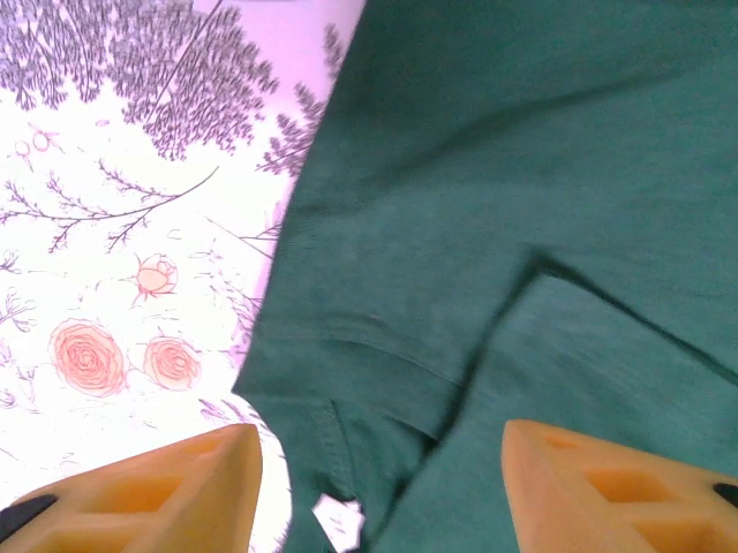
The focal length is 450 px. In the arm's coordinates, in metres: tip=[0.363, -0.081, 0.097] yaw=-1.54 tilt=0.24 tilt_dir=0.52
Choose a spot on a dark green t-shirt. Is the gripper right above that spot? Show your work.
Dark green t-shirt: at (519, 207)
Where the gripper would land: (403, 316)
Gap right in the picture ≈ 0.040 m
Gap up in the picture ≈ 0.042 m
Picture right, in the arm's axes = (cos(yaw), sin(yaw)) = (cos(-1.54), sin(-1.54)) = (0.031, -1.000)
Picture up, in the arm's axes = (-sin(yaw), cos(yaw)) = (1.000, 0.031)
Move = gap right × picture right + gap up × picture up = 0.040 × (0.031, -1.000) + 0.042 × (1.000, 0.031) = (0.043, -0.039) m
Goal = tip + move = (0.363, -0.081) + (0.043, -0.039) = (0.406, -0.120) m
Length of the move = √(0.043² + (-0.039)²) = 0.058 m
Lined up (within 0.02 m)? 0.058 ≥ 0.02, so no
